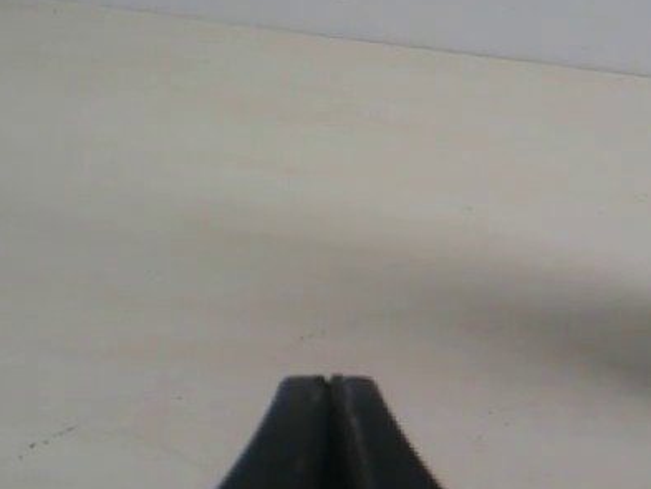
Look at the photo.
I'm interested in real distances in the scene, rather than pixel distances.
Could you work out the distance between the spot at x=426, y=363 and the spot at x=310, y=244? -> 9.9 centimeters
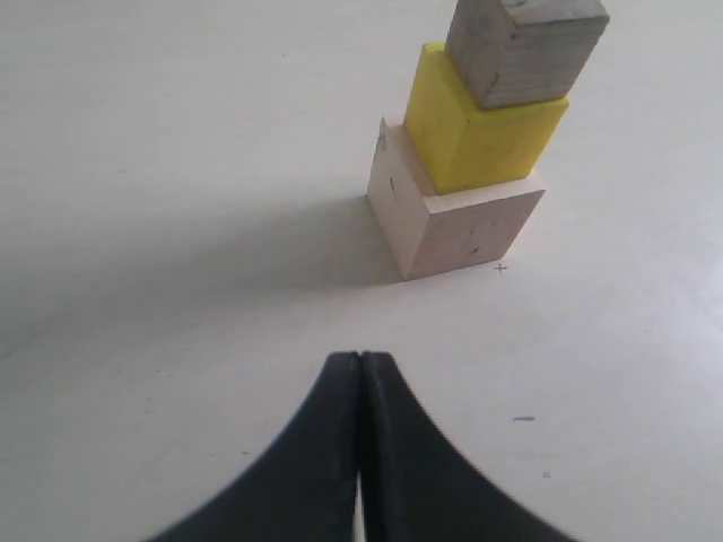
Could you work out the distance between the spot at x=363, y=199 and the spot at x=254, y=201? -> 8.0 centimeters
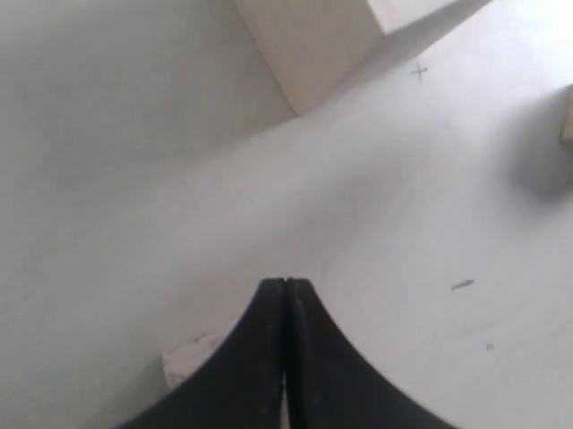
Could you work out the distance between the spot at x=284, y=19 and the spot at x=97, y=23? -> 7.5 centimeters
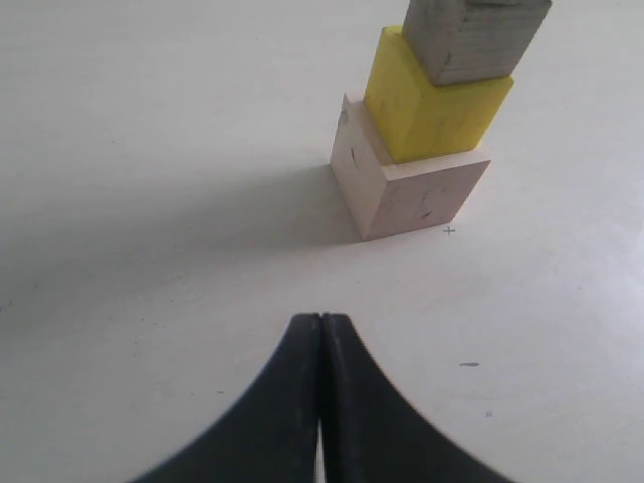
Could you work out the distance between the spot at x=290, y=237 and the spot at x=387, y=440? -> 30.4 centimeters
